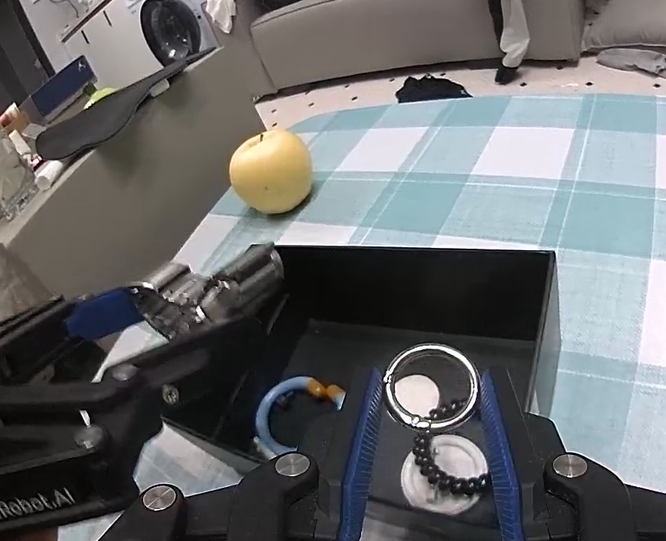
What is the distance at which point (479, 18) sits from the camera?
3.554 feet

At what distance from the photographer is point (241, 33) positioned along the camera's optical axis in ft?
5.050

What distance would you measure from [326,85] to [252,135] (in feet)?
3.849

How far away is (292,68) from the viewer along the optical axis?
158.4 cm

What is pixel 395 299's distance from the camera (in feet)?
0.807

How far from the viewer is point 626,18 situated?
36.80 inches

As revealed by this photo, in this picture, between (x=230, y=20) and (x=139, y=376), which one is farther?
(x=230, y=20)

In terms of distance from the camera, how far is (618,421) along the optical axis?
0.573 ft

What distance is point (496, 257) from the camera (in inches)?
7.40

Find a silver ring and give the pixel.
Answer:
(432,385)

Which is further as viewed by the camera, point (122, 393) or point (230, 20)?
point (230, 20)

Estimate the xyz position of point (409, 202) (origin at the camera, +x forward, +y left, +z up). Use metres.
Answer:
(0.354, -0.061, 0.055)

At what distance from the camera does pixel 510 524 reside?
0.220 ft

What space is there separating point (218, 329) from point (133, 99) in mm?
431

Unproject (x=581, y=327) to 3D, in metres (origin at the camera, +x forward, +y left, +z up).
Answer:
(0.218, -0.134, -0.033)

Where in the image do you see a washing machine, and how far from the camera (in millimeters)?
(168, 13), 1874 millimeters

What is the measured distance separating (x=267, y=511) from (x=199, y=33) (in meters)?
2.243

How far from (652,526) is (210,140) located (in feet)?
1.804

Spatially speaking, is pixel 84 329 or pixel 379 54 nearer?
pixel 84 329
